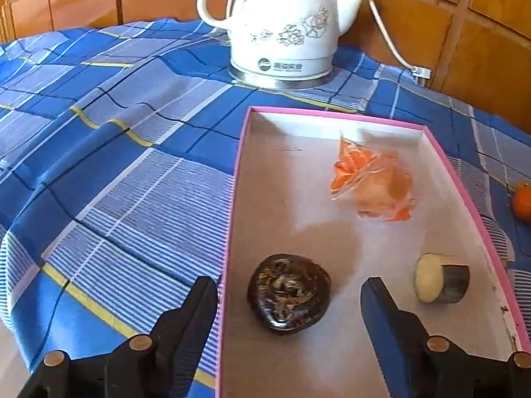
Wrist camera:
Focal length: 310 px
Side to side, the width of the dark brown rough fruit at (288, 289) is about 4.5 cm.
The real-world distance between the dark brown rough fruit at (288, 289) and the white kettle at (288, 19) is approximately 31.0 cm.
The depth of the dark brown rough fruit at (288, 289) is 16.0 cm.
